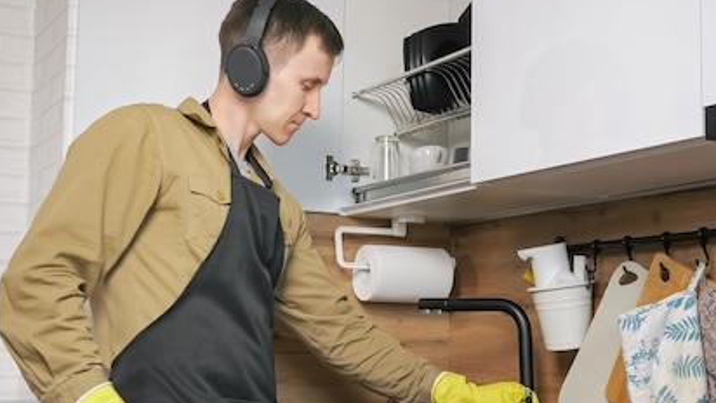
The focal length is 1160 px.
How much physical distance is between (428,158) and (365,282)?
0.33m

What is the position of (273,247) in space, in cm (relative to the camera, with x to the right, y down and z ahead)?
(-15, 8, 207)

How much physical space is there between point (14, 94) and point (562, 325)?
1403 millimetres

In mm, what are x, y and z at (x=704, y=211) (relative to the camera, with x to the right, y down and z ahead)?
(636, 17, 2101)

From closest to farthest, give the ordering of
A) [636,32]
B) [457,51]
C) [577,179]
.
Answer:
[636,32]
[577,179]
[457,51]

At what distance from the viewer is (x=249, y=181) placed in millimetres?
2047

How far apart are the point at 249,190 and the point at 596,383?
80 cm

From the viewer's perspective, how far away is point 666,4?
1.68 metres

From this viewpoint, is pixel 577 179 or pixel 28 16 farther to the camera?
pixel 28 16

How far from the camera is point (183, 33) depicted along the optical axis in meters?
2.53

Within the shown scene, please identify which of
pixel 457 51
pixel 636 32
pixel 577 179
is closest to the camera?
pixel 636 32

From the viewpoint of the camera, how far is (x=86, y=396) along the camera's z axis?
1.67m

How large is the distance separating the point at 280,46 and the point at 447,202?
1.81ft

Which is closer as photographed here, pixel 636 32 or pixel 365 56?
pixel 636 32

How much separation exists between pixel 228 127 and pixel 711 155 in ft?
2.75

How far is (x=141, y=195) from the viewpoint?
188 centimetres

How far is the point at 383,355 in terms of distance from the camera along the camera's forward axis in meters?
2.32

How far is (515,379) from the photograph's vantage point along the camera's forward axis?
254cm

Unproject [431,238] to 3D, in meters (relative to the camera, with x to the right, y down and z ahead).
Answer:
(0.18, 0.09, 2.80)

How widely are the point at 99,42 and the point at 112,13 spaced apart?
0.23ft

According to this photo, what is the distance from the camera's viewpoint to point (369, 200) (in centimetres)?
259

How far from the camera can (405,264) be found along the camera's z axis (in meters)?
2.61

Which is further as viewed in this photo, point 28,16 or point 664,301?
point 28,16
